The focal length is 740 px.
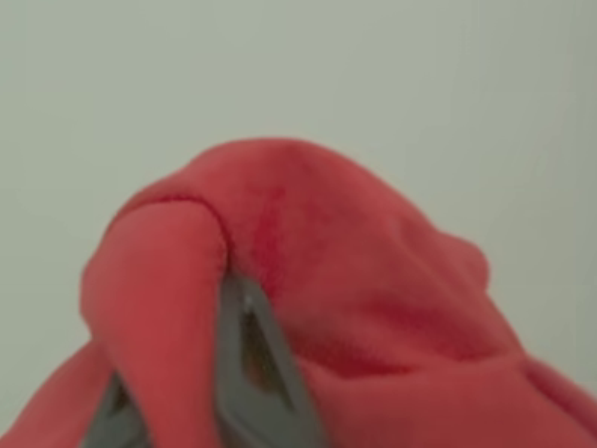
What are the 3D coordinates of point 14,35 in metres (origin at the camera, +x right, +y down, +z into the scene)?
(-0.143, -0.096, 0.359)

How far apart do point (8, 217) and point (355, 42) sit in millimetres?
264

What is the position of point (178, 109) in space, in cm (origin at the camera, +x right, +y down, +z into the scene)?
(-6.8, -6.5, 41.2)

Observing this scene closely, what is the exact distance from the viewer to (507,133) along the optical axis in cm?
60.2

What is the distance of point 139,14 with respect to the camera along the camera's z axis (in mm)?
400

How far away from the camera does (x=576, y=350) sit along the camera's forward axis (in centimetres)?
62.0

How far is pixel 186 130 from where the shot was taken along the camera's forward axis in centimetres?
41.5

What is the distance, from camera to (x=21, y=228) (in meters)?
0.367

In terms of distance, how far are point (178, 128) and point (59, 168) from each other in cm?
7.3

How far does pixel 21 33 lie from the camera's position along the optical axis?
362 mm

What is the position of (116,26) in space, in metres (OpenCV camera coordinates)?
(-0.098, -0.106, 0.390)

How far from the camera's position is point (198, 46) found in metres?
0.421

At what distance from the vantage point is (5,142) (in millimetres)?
360

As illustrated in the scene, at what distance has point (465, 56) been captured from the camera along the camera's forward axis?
57.9 cm
